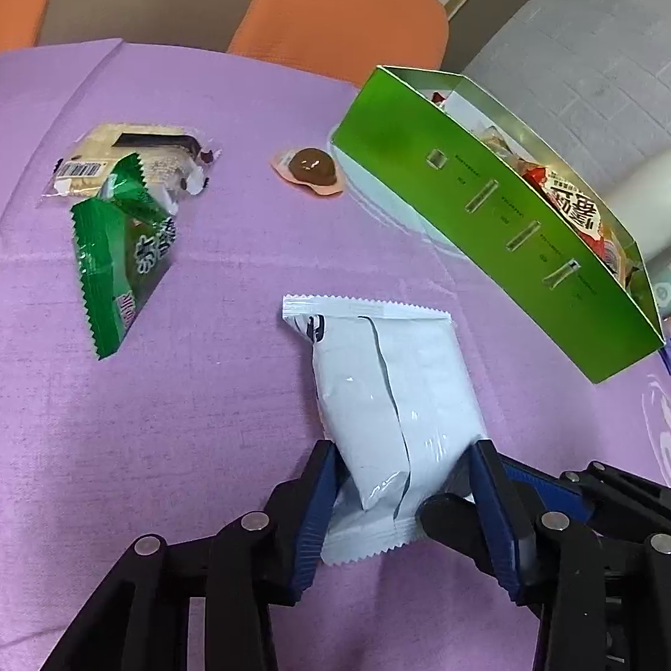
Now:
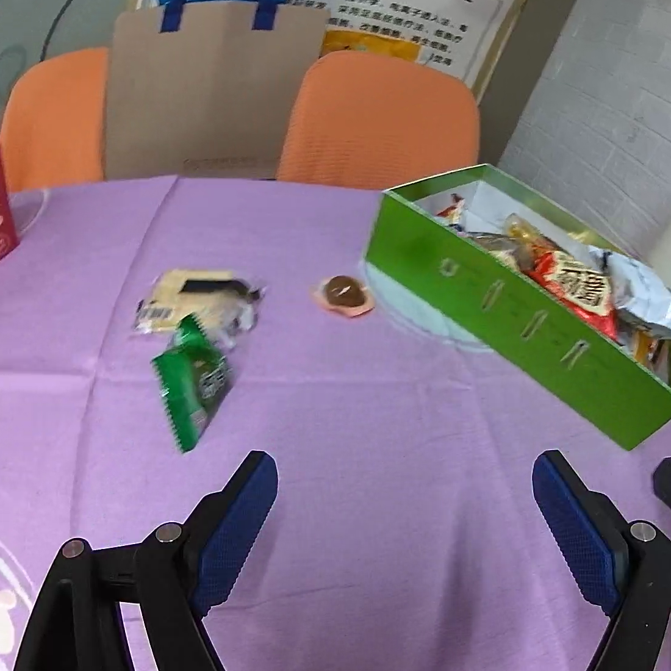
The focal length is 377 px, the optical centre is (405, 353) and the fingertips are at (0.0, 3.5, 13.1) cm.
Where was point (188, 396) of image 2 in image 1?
[115, 268]
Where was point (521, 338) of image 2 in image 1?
[506, 249]
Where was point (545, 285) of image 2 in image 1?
[543, 196]
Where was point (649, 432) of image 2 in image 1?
[618, 368]
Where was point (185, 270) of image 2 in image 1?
[121, 125]
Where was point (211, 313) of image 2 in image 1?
[153, 169]
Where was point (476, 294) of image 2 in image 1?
[463, 194]
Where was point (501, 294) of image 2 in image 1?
[492, 197]
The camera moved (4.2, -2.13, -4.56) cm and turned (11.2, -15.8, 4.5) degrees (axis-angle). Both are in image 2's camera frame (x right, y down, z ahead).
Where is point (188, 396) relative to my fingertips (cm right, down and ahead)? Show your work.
Same point in image 1: (115, 268)
Lens distortion: too large to triangulate
Estimated depth ≈ 16.3 cm
Right of the camera ≈ -10.7 cm
Down from the camera ≈ 2.1 cm
Offset = (right, down, depth) - fingertips = (-10.7, 2.1, 16.3) - (0.0, 3.5, 13.1) = (-10.7, -1.4, 3.2) cm
Would closing now pinch that exact spot? no
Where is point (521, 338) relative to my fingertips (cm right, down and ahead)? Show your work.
Same point in image 1: (506, 249)
Lens distortion: small
Without the rotation = (506, 249) rotated by (-11.2, 15.8, -4.5) degrees = (616, 306)
Parallax in x = 616 - 521 = 95 px
Pixels from centre = 616 - 405 = 211 px
Depth = (focal length · move right - pixels from centre · move ahead) / parallax = (377 · 4.2 - 211 · (-4.56)) / 95 = (1583.4 - (-962.16)) / 95 = 2545.56 / 95 = 26.8 cm
Right of the camera ≈ 8.5 cm
Down from the camera ≈ -1.1 cm
Offset = (right, down, depth) - fingertips = (8.5, -1.1, 26.8) - (0.0, 3.5, 13.1) = (8.5, -4.6, 13.7) cm
Would closing now pinch that exact spot? no
